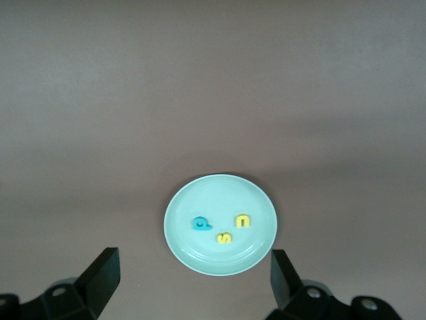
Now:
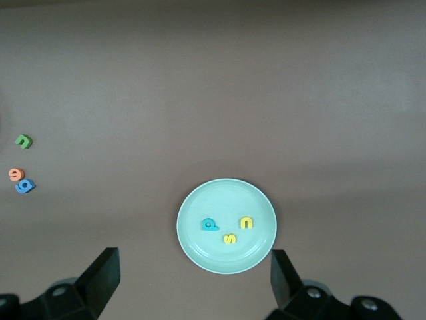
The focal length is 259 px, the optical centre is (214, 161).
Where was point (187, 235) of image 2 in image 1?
[176, 235]
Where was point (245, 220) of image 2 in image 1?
[242, 218]
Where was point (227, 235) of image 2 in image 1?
[221, 235]
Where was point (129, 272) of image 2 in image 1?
hidden
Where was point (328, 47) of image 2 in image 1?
[346, 10]
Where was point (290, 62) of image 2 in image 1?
[298, 31]
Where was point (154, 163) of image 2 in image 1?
[135, 155]
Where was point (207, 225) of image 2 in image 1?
[198, 224]
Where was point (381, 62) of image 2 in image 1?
[410, 30]
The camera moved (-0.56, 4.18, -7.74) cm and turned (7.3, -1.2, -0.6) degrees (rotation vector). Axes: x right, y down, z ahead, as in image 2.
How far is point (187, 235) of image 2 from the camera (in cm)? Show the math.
Match in image 1: (176, 235)
Lens distortion: small
Corrected for the turn = (176, 235) rotated by (-7.3, 1.2, 0.6) degrees = (179, 272)
Disparity in y = 272 - 235 = 37 px
Pixels from centre = 272 - 161 = 111 px
Depth = (focal length * move down - pixels from centre * move ahead) / disparity = (259 * 4.18 - 111 * (-7.74)) / 37 = (1082.62 - (-859.14)) / 37 = 1941.76 / 37 = 52.5 cm
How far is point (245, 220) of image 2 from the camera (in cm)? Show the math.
Match in image 1: (242, 218)
Lens distortion: small
Corrected for the turn = (242, 218) rotated by (-7.3, 1.2, 0.6) degrees = (248, 254)
Disparity in y = 254 - 220 = 34 px
Pixels from centre = 254 - 161 = 93 px
Depth = (focal length * move down - pixels from centre * move ahead) / disparity = (259 * 4.18 - 93 * (-7.74)) / 34 = (1082.62 - (-719.82)) / 34 = 1802.44 / 34 = 53.0 cm
